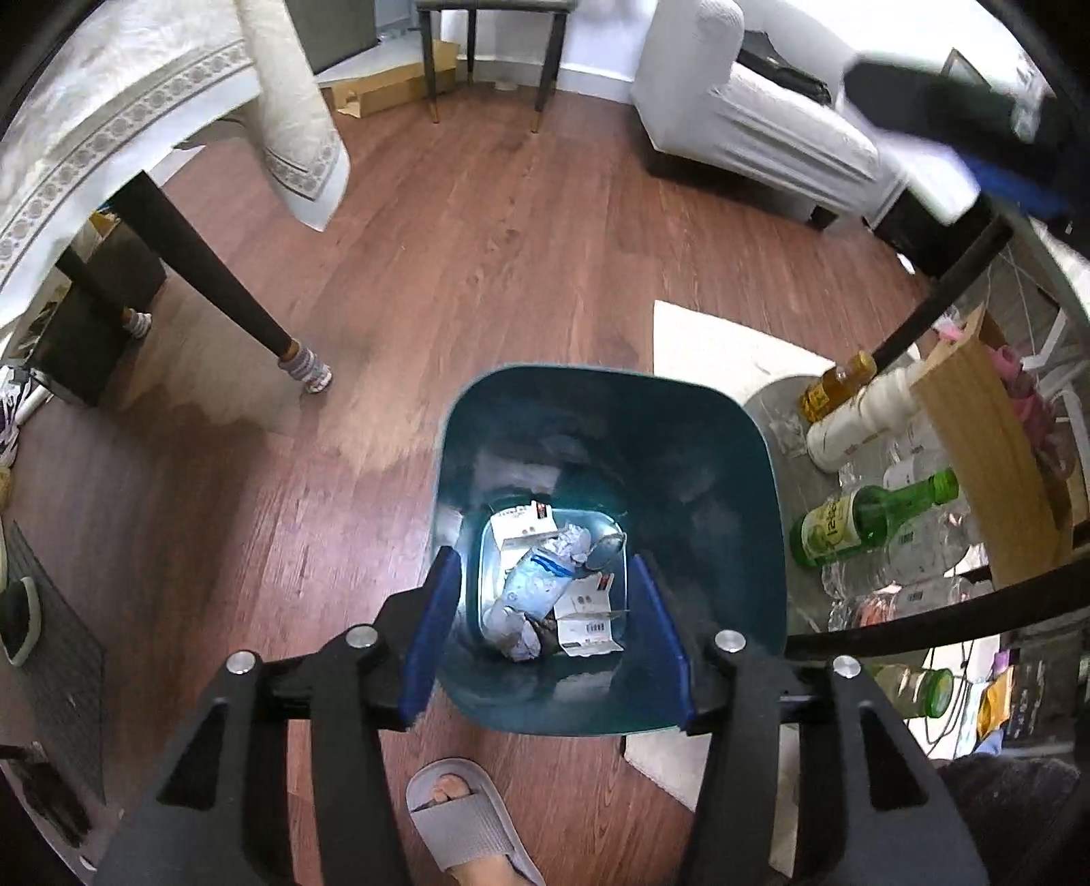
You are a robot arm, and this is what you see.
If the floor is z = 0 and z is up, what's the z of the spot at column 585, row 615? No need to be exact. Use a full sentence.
Measured up from the floor, the spot at column 585, row 615 is at 2 centimetres.

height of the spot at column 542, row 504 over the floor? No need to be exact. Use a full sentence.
Relative to the floor, the height of the spot at column 542, row 504 is 2 centimetres.

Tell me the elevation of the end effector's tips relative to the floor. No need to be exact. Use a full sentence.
The tool tip's height over the floor is 38 centimetres.

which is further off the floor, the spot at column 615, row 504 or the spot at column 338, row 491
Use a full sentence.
The one that's higher is the spot at column 615, row 504.

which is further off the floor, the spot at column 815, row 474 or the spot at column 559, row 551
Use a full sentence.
The one that's higher is the spot at column 815, row 474.

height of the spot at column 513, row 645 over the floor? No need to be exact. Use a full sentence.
Measured up from the floor, the spot at column 513, row 645 is at 5 centimetres.

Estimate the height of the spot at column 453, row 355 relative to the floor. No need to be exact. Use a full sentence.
Relative to the floor, the height of the spot at column 453, row 355 is 0 centimetres.

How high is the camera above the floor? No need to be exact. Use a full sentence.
The lens's height over the floor is 51 centimetres.

